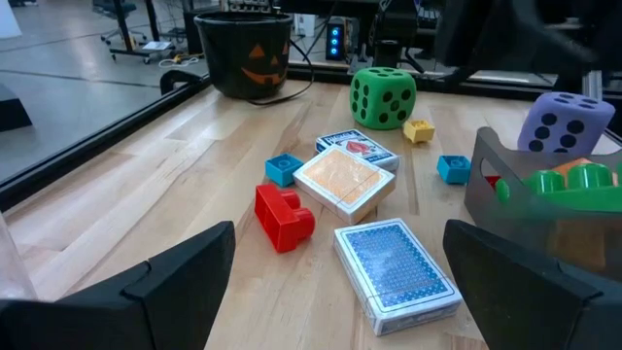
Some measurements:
Q: which direction should the robot hand go, and how much, to face the green die near 383,88 straight on
Options: 9.0cm left and 2.0cm up | 9.0cm right and 2.0cm up | 9.0cm right and 2.0cm down | 9.0cm left and 2.0cm down
A: 9.0cm right and 2.0cm up
Q: How far is the red block near 286,219 beyond where the jaws currently end, along the gripper axis?
Options: 50.7cm | 93.9cm | 27.4cm | 14.8cm
A: 14.8cm
Q: How much farther forward along the tool axis is the green block near 590,194 than the fingertips?
Options: 11.6cm | 7.9cm
A: 11.6cm
Q: does the gripper need to shift left to line up with the yellow block near 418,127
Options: Yes | No
A: No
Q: Do we move right or left to line up with the green block near 590,194?
Options: right | left
A: right
